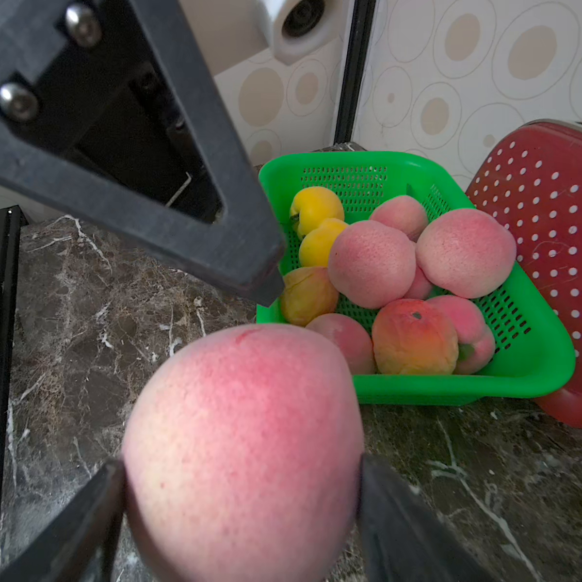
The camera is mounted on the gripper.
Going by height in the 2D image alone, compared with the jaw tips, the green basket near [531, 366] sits higher.
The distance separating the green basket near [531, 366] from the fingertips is 0.30 m.
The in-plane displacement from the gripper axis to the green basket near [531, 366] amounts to 0.24 m right and 0.09 m down.
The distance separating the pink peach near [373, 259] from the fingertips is 0.25 m.
